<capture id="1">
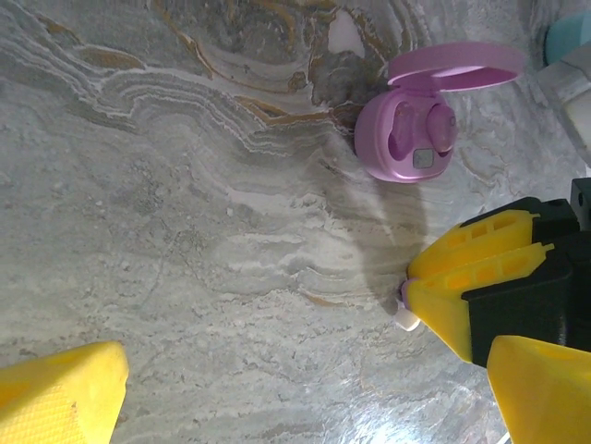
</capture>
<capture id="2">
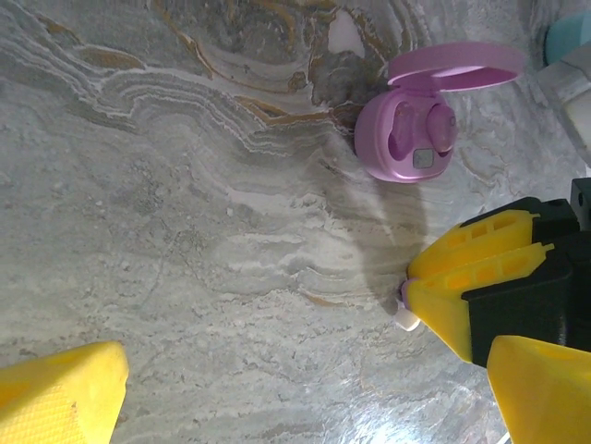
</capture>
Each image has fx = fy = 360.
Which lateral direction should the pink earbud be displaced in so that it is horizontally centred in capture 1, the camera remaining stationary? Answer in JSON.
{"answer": "left"}
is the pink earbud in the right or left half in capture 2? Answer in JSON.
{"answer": "right"}
